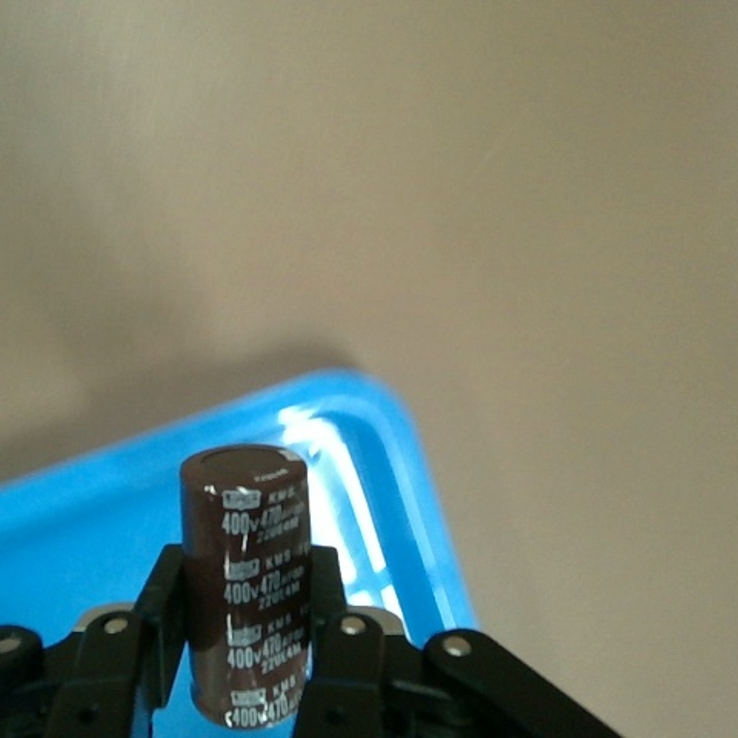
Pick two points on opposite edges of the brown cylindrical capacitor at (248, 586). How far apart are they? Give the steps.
Real size ≈ 2.8 cm
Edge pixels: (186, 589), (308, 584)
Size in the image = √((308 - 186)² + (589 - 584)²) = 122 px
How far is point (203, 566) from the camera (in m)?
0.131
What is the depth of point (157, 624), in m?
0.123
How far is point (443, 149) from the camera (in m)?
0.268
